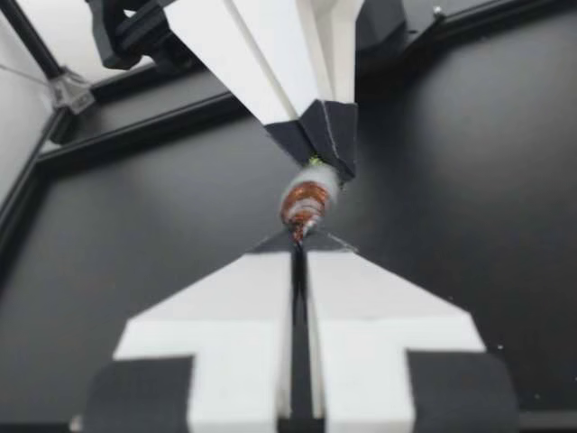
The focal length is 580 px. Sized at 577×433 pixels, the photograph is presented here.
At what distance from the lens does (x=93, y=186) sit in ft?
2.169

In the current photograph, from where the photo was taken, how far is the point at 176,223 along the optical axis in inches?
21.49

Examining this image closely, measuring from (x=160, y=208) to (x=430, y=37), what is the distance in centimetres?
33.6

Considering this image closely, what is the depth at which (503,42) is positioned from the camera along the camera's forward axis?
1.876 ft

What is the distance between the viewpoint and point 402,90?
0.574m

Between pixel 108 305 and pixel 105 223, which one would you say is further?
pixel 105 223

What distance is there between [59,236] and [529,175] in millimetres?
464

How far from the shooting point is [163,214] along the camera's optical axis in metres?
0.565

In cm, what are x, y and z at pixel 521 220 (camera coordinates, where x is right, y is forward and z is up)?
(14.9, 39.8, -0.5)

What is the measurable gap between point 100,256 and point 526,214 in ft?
1.255

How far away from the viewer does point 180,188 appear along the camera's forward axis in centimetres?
58.9

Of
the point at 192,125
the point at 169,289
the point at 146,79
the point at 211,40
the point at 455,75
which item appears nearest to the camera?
the point at 211,40

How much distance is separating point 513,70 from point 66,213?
1.599 feet

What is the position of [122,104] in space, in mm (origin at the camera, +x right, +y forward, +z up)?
(-259, 808, 154)

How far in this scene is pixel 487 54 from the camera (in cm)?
56.7

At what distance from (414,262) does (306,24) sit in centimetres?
25.0

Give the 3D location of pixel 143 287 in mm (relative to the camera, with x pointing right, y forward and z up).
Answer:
(-139, 493, -63)

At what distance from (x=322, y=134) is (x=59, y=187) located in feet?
1.911

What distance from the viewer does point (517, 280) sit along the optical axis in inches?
14.33

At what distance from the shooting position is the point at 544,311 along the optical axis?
0.341m

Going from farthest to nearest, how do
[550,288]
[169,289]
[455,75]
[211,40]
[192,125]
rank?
1. [192,125]
2. [455,75]
3. [169,289]
4. [550,288]
5. [211,40]

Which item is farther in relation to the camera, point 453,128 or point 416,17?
point 416,17

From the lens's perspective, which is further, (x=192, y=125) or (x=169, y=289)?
(x=192, y=125)
